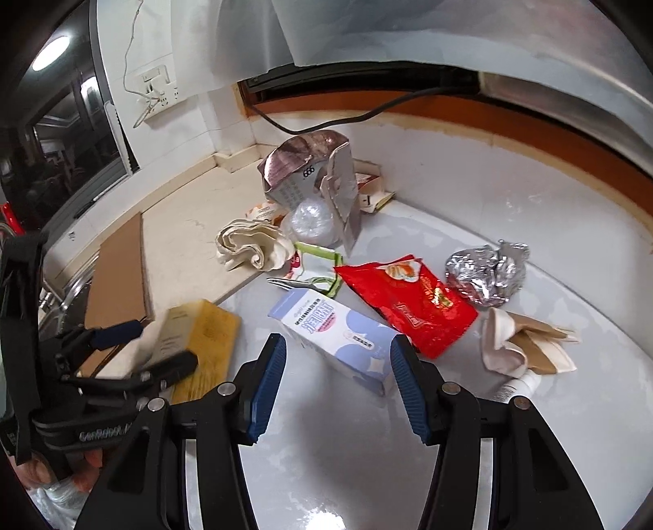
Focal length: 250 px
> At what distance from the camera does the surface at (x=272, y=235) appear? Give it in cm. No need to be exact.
approximately 24 cm
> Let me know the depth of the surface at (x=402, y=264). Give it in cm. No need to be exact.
approximately 21 cm
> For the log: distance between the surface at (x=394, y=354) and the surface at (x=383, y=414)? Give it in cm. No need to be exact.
approximately 8 cm
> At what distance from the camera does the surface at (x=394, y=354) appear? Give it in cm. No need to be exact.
approximately 11 cm
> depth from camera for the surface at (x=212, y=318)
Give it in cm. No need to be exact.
approximately 19 cm
